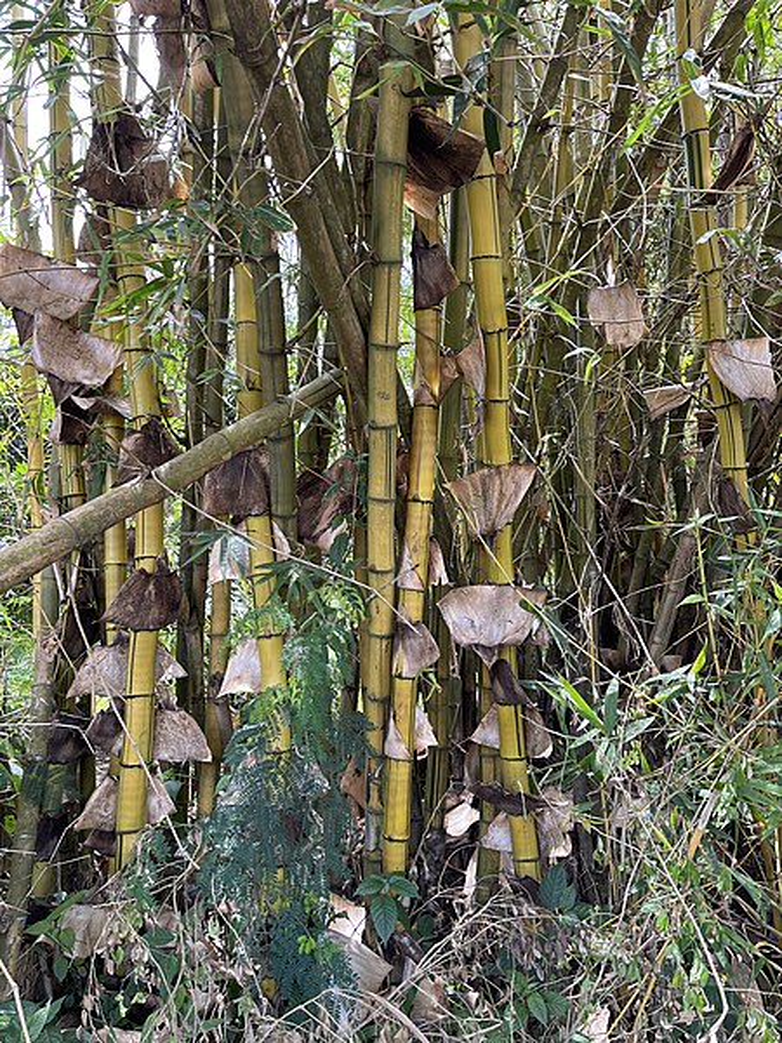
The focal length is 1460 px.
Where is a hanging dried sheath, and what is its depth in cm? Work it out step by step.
Location: (437, 160)
Edges: (426, 216), (445, 120)
Size in the image = √((445 − 426)² + (216 − 120)²) = 98 px
True size ≈ 23.7 cm
Distance = focal length × true size / size in the image = 1460 × 23.7 / 98 = 353.1 cm
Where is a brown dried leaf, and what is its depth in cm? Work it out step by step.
Location: (115, 671)
Edges: (73, 680), (176, 661)
Size in the image = √((176 − 73)² + (680 − 661)²) = 105 px
True size ≈ 28.5 cm
Distance = focal length × true size / size in the image = 1460 × 28.5 / 105 = 396.3 cm
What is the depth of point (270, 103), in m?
3.22
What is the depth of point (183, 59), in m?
3.64
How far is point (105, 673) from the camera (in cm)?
397.7
